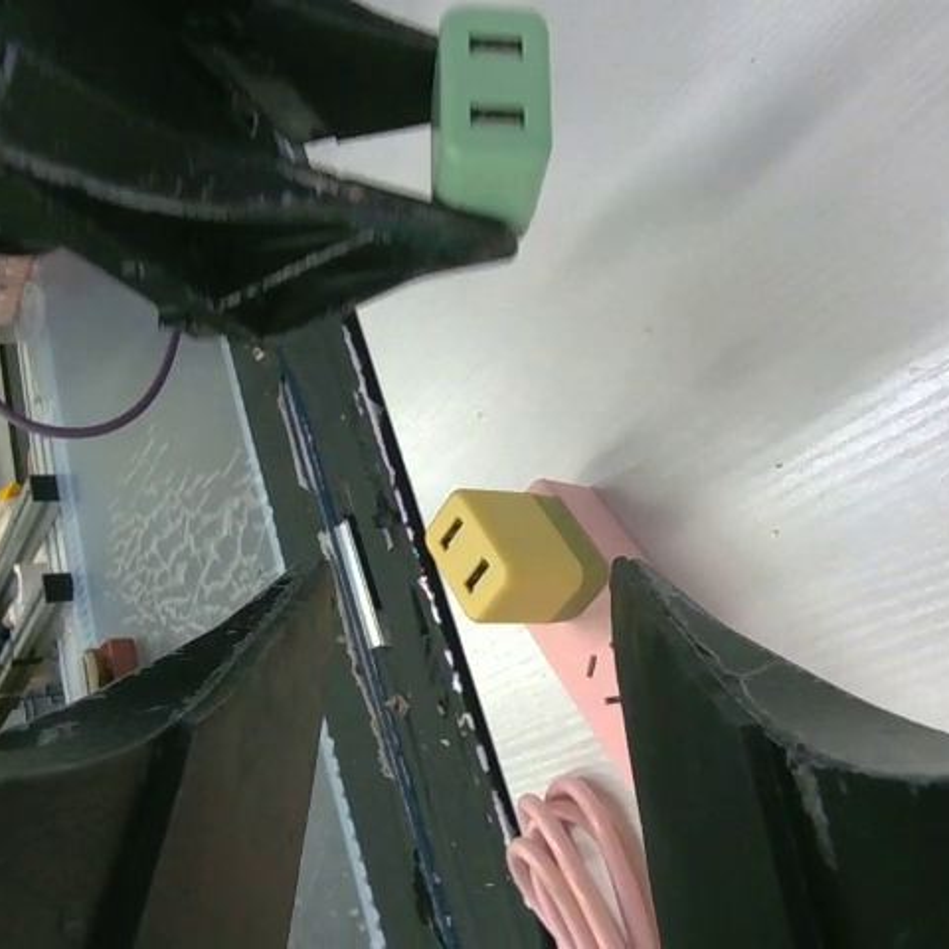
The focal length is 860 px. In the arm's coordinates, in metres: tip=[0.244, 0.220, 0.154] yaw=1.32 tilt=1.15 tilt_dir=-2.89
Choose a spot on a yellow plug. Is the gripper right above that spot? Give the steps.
Yellow plug: pixel (526, 572)
Spot straight below the gripper: (846, 548)
Offset right in the picture ≈ -0.068 m
Offset up in the picture ≈ -0.007 m
Picture right, in the arm's axes = (cos(yaw), sin(yaw)) = (cos(1.32), sin(1.32)) = (0.248, 0.969)
Picture up, in the arm's axes = (-sin(yaw), cos(yaw)) = (-0.969, 0.248)
Move = offset right × picture right + offset up × picture up = -0.068 × (0.248, 0.969) + (-0.007) × (-0.969, 0.248) = (-0.010, -0.068) m
Goal = tip + move = (0.244, 0.220) + (-0.010, -0.068) = (0.234, 0.152) m
Length of the move = √((-0.010)² + (-0.068)²) = 0.069 m
Lined up (within 0.02 m)? 0.069 ≥ 0.02, so no
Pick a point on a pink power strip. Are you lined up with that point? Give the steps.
Pink power strip: pixel (572, 641)
Spot straight below the gripper: (846, 548)
Offset right in the picture ≈ -0.082 m
Offset up in the picture ≈ -0.032 m
Picture right, in the arm's axes = (cos(yaw), sin(yaw)) = (cos(1.32), sin(1.32)) = (0.248, 0.969)
Picture up, in the arm's axes = (-sin(yaw), cos(yaw)) = (-0.969, 0.248)
Move = offset right × picture right + offset up × picture up = -0.082 × (0.248, 0.969) + (-0.032) × (-0.969, 0.248) = (0.011, -0.087) m
Goal = tip + move = (0.244, 0.220) + (0.011, -0.087) = (0.255, 0.133) m
Length of the move = √(0.011² + (-0.087)²) = 0.088 m
Lined up (within 0.02 m)? 0.088 ≥ 0.02, so no
